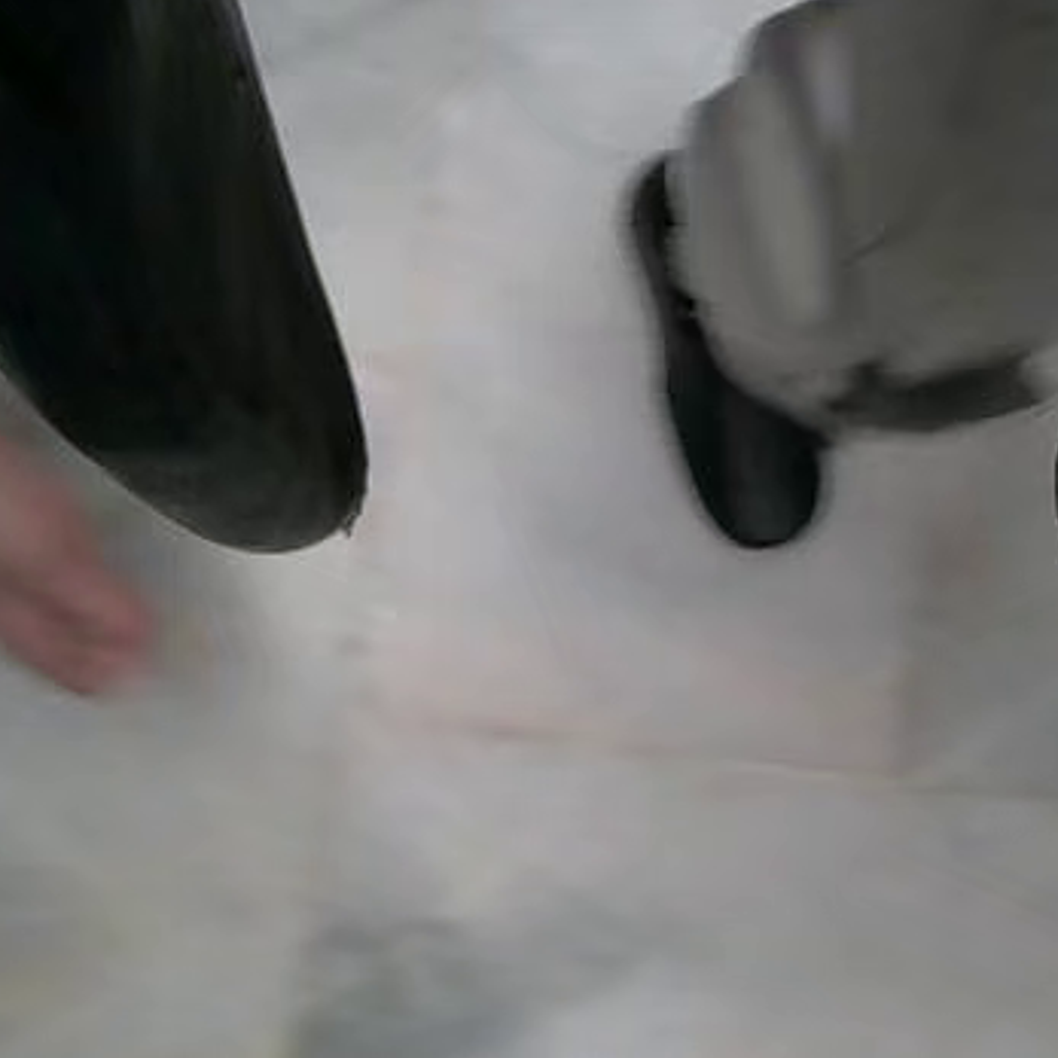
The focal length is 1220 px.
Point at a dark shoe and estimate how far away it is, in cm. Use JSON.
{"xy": [754, 461], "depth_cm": 55.6}
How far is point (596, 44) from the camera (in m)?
0.570
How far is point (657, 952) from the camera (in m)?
0.578
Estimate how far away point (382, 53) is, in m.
0.562
